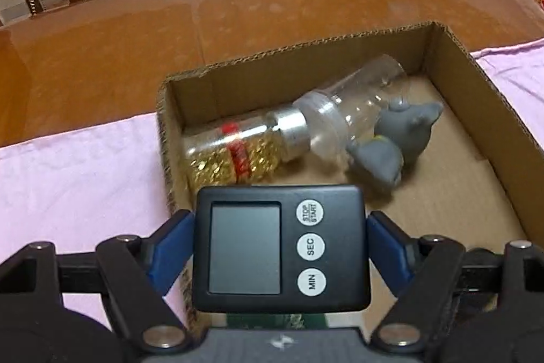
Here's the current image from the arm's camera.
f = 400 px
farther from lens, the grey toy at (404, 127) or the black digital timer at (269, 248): grey toy
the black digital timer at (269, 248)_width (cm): 5.7
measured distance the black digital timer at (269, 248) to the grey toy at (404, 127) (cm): 17.8
